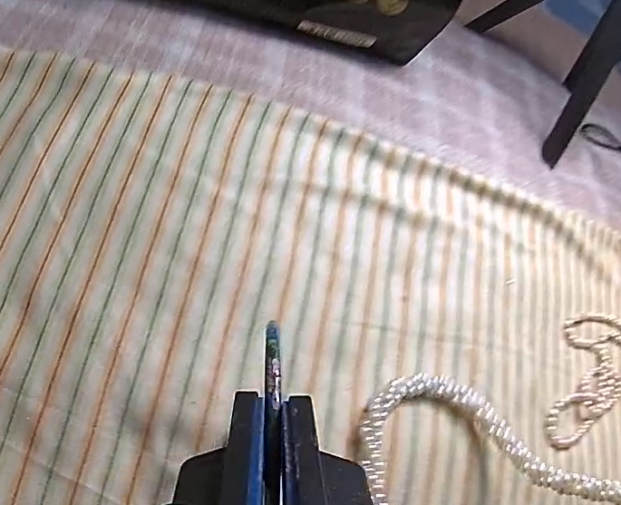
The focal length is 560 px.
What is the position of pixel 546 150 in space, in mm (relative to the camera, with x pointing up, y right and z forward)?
(71, 164, 360)

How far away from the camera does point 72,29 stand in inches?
9.71

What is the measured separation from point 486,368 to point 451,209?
8.4cm

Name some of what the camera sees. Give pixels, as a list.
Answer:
- bangle (271,368)

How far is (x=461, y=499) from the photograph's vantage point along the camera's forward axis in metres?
0.210

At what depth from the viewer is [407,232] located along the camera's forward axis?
10.41 inches

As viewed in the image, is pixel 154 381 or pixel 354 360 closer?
pixel 154 381

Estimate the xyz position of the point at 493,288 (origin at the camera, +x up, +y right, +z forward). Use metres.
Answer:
(-0.018, 0.092, 0.269)

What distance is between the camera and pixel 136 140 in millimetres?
228

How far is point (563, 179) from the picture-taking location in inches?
13.85

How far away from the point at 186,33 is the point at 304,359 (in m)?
0.179

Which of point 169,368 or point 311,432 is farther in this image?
point 169,368

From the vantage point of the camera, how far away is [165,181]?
22.4cm

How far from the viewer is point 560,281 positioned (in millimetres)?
293

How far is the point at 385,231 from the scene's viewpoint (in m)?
0.260

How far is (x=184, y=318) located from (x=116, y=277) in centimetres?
3.0

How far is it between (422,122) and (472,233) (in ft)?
0.245

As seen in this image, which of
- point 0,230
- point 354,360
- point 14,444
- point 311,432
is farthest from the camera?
point 354,360
